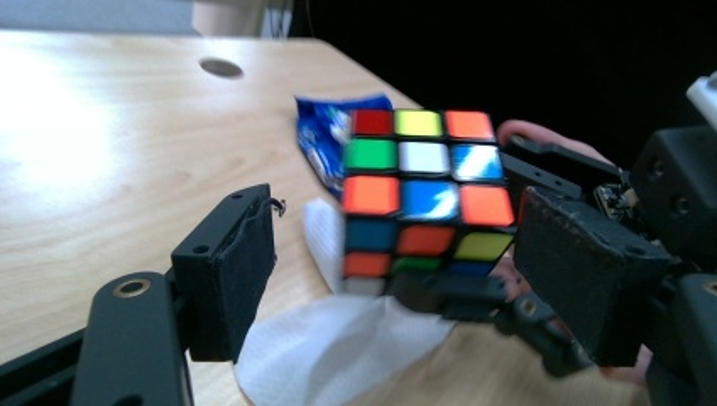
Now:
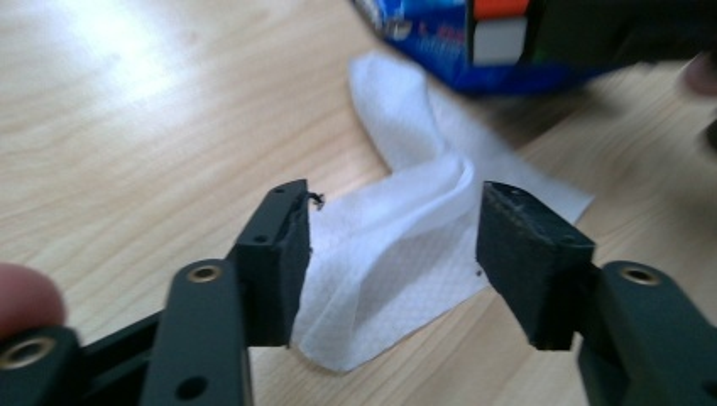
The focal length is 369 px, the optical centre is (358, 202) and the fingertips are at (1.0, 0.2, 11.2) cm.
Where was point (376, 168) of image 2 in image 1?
[320, 286]
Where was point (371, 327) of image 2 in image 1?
[316, 401]
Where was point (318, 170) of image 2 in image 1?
[279, 286]
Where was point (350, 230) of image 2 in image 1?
[303, 332]
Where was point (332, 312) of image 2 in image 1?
[292, 388]
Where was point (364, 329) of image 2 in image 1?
[312, 402]
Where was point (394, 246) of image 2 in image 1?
[334, 342]
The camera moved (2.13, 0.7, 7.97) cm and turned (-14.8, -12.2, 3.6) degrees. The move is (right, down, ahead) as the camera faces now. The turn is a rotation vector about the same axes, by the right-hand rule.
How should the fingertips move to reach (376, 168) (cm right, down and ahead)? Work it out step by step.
Same point in image 1: (320, 286)
Lens distortion: small
With the camera's turn undone = (320, 286) rotated by (14.8, 12.2, -3.6) degrees = (401, 189)
Shift in x = 401 - 376 = 25 px
Pixels from centre = 401 - 358 = 43 px
Depth = (focal length * move right - pixels from centre * move ahead) / shift = (369 * 2.13 - 43 * 7.97) / 25 = (785.97 - 342.71) / 25 = 443.26 / 25 = 17.7 cm
Right of the camera = (x - centre x) * depth / focal length = (376 - 358) * 17.7 / 369 = 0.9 cm
Down from the camera = (y - centre y) * depth / focal length = (168 - 202) * 17.7 / 369 = -1.6 cm
Offset = (right, down, depth) - fingertips = (0.9, -1.6, 17.7) - (1.0, 0.2, 11.2) = (-0.1, -1.8, 6.5) cm
Would closing now pinch that exact spot? no
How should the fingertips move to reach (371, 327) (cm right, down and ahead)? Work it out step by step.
Same point in image 1: (316, 401)
Lens distortion: small
With the camera's turn undone = (316, 401) rotated by (14.8, 12.2, -3.6) degrees = (404, 291)
Shift in y = 291 - 327 = -36 px
Pixels from centre = 291 - 202 = 89 px
Depth = (focal length * move down - pixels from centre * move ahead) / shift = (369 * 0.7 - 89 * 7.97) / (-36) = (258.3 - 709.33) / (-36) = -451.03 / (-36) = 12.5 cm
Right of the camera = (x - centre x) * depth / focal length = (371 - 358) * 12.5 / 369 = 0.4 cm
Down from the camera = (y - centre y) * depth / focal length = (327 - 202) * 12.5 / 369 = 4.2 cm
Offset = (right, down, depth) - fingertips = (0.4, 4.2, 12.5) - (1.0, 0.2, 11.2) = (-0.6, 4.0, 1.3) cm
Would closing now pinch that exact spot? no
